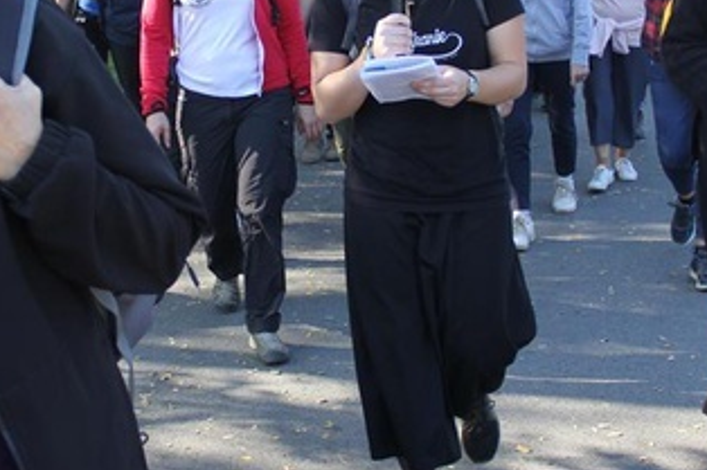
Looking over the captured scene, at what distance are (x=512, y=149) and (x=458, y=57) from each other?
11.0ft

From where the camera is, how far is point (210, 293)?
668 cm

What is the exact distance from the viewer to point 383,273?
13.3 feet

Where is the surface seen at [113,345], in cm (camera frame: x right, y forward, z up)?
(-38, 210, -17)

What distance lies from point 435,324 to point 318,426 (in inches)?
41.5

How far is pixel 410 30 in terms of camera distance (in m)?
3.84

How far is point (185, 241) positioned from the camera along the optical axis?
2.00 m

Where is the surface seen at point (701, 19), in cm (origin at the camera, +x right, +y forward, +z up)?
(106, 409, 66)

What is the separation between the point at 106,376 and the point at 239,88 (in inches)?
149

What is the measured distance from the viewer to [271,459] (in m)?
4.72

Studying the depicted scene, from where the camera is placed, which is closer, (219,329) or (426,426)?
(426,426)

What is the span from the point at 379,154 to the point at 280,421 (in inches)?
55.5

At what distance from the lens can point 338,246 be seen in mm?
7447

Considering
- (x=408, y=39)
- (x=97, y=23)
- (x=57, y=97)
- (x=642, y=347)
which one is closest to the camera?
(x=57, y=97)

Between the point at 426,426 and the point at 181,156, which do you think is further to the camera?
the point at 181,156

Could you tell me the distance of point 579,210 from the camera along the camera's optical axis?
26.3ft

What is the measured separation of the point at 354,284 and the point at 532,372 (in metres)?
1.59

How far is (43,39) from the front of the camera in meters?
1.88

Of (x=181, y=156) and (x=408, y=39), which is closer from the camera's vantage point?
(x=408, y=39)

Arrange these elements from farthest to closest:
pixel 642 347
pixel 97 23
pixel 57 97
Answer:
1. pixel 97 23
2. pixel 642 347
3. pixel 57 97

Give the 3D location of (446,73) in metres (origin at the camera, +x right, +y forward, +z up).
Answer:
(0.27, 3.84, 0.47)

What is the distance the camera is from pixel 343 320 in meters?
6.17

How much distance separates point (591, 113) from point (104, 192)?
688 cm
